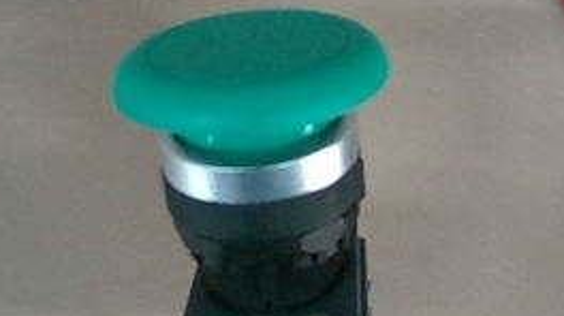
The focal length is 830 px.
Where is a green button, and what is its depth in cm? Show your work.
Pixel: (244, 86)
Endpoints: (116, 99), (388, 72)
Size in pixels = √((388 - 116)² + (99 - 72)²) = 273 px
Actual size ≈ 3.9 cm
Distance = focal length × actual size / size in pixels = 830 × 3.9 / 273 = 11.9 cm
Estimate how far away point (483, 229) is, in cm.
20.2
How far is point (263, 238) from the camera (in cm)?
11.5
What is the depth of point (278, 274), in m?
0.12
